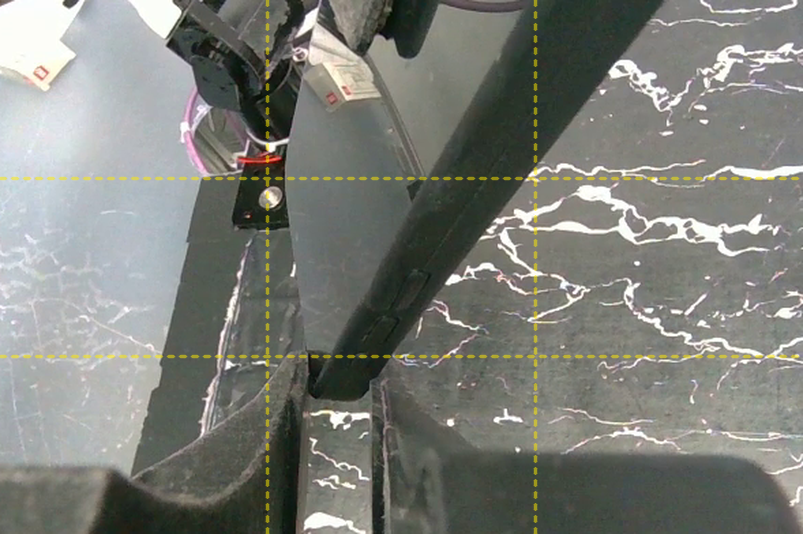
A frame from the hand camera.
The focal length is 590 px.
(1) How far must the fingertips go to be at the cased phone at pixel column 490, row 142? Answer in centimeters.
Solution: around 9.7 cm
